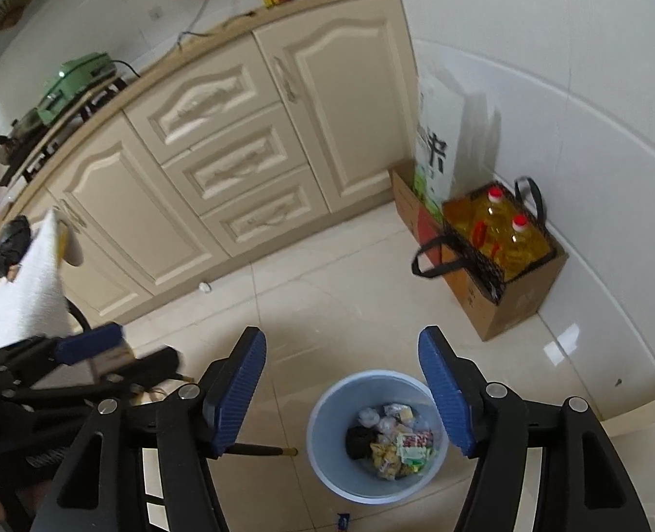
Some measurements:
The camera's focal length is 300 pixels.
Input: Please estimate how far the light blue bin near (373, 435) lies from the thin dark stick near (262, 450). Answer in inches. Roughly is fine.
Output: 10in
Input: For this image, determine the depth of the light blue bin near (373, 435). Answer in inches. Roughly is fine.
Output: 23in
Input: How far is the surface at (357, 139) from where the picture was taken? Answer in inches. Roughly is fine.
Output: 34in
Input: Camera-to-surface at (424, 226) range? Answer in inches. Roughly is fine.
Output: 32in
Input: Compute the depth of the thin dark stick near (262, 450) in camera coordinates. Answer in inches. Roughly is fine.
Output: 23in
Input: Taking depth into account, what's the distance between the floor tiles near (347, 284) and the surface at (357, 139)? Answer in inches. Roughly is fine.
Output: 18in
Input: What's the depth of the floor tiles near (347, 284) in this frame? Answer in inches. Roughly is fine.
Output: 37in
